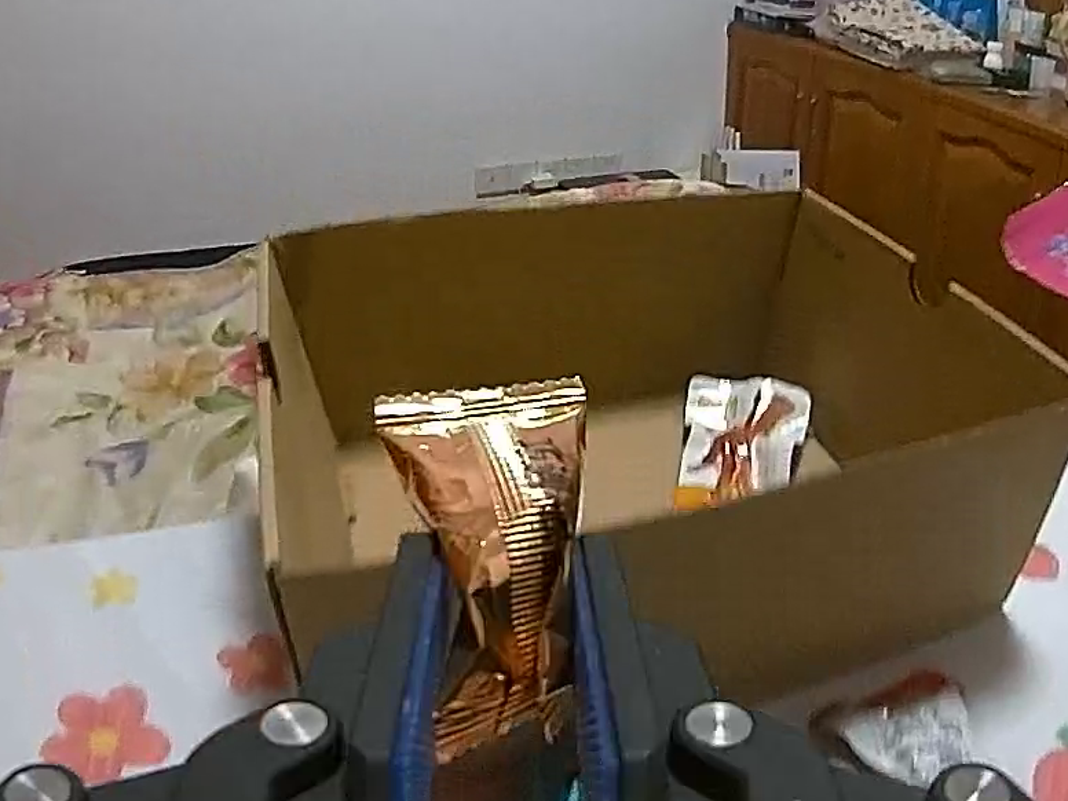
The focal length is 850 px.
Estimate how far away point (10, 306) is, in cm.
111.8
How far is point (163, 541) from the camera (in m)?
0.382
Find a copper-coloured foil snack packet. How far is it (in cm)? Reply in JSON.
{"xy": [486, 460], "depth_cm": 11.8}
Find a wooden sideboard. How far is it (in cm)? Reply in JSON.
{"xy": [929, 161], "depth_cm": 162.0}
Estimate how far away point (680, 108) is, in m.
2.308
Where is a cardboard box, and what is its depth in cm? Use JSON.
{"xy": [914, 465], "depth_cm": 24.8}
